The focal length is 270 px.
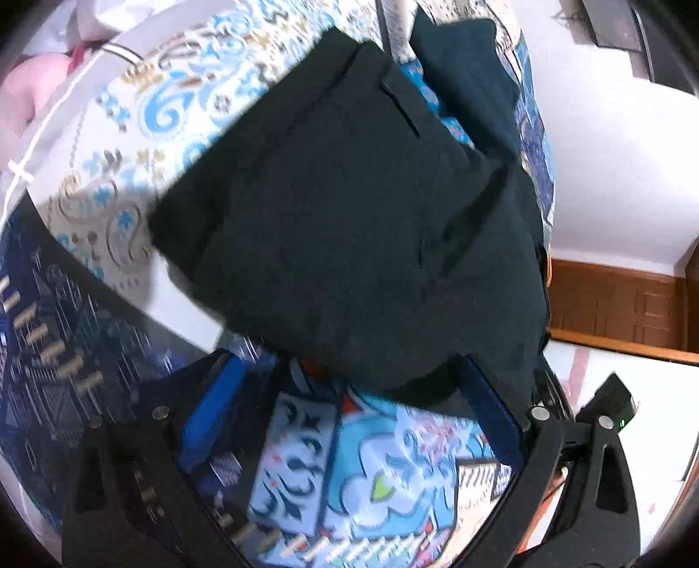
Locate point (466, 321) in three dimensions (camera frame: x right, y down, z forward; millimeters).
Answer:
(63, 22, 135)

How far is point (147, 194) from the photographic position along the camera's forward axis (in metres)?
0.08

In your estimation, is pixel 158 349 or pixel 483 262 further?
pixel 483 262

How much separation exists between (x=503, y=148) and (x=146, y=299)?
1.227 ft

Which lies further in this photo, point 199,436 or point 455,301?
point 455,301

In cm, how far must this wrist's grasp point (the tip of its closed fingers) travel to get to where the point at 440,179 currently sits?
11.4

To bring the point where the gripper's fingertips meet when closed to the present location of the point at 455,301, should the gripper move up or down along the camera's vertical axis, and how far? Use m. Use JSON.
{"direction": "up", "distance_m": 0.024}

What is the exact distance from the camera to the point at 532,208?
0.25 metres

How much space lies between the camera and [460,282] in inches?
5.50

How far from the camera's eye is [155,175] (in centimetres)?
8.5

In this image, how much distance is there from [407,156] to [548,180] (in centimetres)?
66.3

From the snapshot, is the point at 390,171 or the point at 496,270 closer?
the point at 390,171

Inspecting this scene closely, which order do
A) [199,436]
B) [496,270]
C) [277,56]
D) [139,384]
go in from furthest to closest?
[496,270] > [277,56] > [139,384] > [199,436]

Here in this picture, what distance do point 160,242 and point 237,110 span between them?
0.237 feet

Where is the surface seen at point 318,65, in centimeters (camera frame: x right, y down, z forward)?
(-1.8, -12.0, 11.2)

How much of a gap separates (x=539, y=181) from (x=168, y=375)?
2.460ft

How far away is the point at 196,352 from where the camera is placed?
107 mm

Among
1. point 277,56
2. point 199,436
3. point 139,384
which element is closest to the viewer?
point 199,436

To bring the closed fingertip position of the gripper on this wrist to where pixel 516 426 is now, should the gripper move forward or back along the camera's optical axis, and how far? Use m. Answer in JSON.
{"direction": "back", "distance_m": 0.071}

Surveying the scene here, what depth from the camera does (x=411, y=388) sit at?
0.393 feet

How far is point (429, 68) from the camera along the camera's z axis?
0.681ft

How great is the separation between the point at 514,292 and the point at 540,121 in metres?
0.75

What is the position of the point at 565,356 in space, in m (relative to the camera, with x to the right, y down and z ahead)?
(1.309, 0.455, 1.197)

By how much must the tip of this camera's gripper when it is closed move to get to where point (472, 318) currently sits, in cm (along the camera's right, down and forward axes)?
(6.8, -1.4, 0.6)

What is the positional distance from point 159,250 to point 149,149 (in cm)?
4.5

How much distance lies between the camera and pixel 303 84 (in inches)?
4.29

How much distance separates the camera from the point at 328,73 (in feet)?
0.38
